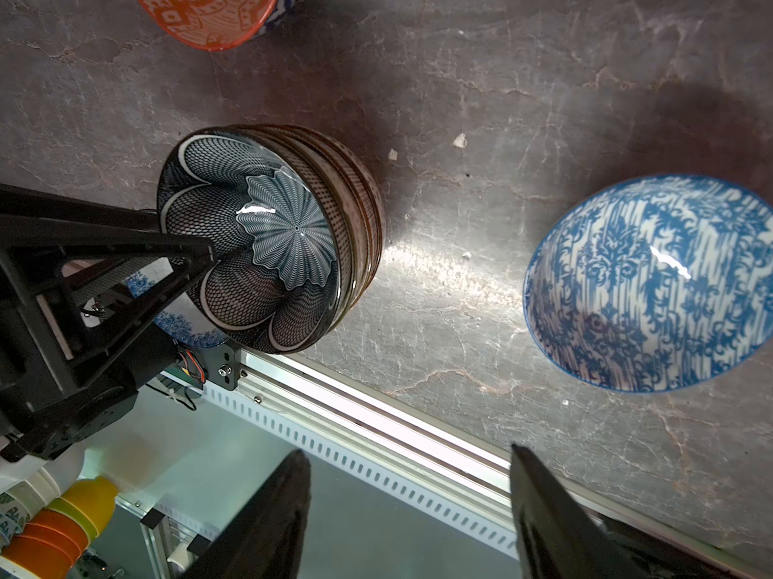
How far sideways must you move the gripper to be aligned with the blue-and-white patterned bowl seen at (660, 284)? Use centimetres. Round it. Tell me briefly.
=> 16 cm to the right.
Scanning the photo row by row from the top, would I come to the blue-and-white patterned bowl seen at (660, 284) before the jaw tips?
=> Yes.
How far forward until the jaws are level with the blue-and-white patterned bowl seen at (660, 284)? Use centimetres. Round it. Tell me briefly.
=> 12 cm in the pointing direction.
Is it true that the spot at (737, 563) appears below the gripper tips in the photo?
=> Yes.
